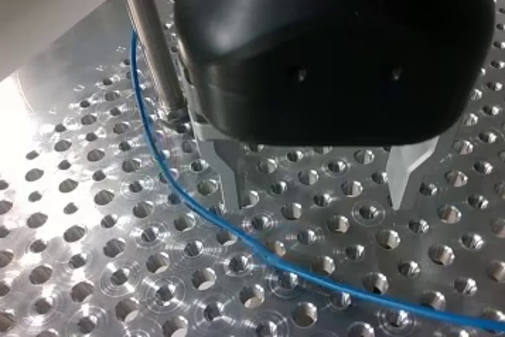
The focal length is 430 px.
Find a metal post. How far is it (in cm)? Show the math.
Position in the image: (144, 17)
Opposite edges: (146, 60), (169, 53)
Size in pixels = √((169 - 146)² + (60 - 53)²) = 24 px
Physical size ≈ 1.1 cm
Depth = focal length · physical size / size in pixels = 430 · 1.1 / 24 = 19.7 cm
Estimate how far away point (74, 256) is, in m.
0.172
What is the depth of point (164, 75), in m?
0.203
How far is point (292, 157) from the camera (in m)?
0.201
